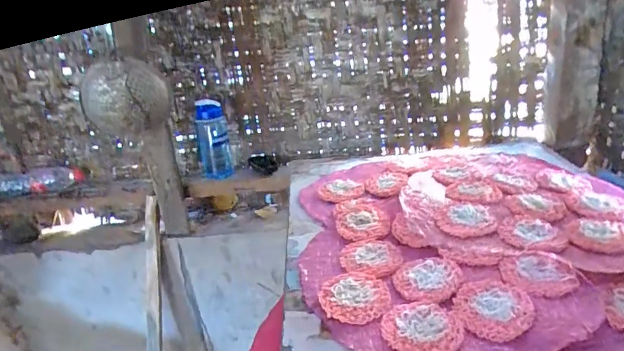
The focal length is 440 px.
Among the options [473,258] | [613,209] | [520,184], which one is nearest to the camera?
[473,258]

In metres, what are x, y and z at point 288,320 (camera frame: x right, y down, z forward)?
(-0.027, 0.165, 0.504)

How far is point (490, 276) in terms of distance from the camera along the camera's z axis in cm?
51.6

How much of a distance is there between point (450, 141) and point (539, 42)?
311 millimetres

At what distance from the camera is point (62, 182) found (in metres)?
1.200

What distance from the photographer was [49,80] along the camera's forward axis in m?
1.082

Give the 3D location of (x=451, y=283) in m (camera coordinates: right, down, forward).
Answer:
(0.162, 0.126, 0.515)

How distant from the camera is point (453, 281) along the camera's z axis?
1.697 feet

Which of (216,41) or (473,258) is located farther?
(216,41)

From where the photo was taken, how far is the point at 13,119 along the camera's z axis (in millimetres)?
1135

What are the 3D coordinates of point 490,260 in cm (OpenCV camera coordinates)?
(21.8, 10.4, 54.0)

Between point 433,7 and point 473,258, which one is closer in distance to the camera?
point 473,258

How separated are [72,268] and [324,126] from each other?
76.8 cm

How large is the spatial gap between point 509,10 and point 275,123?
2.111 feet

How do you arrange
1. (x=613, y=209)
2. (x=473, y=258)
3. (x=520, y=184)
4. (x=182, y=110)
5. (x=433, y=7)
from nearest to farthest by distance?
1. (x=473, y=258)
2. (x=613, y=209)
3. (x=520, y=184)
4. (x=433, y=7)
5. (x=182, y=110)

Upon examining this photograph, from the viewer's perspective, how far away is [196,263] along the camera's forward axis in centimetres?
117.1

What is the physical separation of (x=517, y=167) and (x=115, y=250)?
38.75 inches

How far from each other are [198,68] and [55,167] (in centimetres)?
47.5

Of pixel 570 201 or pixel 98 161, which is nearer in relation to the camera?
pixel 570 201

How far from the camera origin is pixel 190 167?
1215mm

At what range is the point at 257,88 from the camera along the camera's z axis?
118.7 cm

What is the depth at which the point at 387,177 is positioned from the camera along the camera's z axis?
81.7cm

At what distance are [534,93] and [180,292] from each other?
106.2 centimetres
